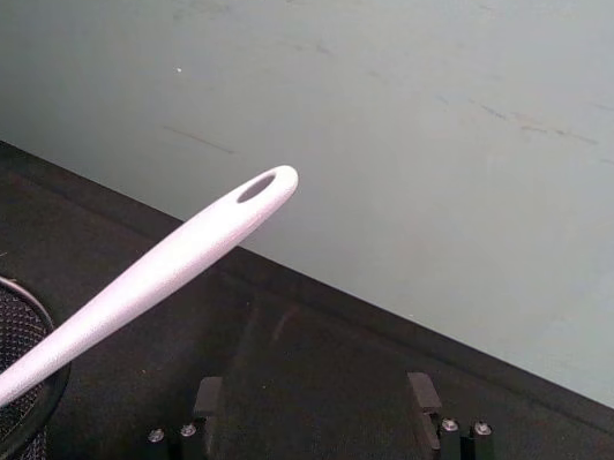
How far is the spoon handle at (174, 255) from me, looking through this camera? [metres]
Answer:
0.108 m.
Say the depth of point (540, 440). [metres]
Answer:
0.323 m.
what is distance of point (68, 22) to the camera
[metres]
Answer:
0.663 m.
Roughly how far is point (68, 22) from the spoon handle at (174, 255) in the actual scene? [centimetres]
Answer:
72.2 cm.
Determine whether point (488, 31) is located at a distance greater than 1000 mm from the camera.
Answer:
No.
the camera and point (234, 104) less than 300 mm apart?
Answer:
No.
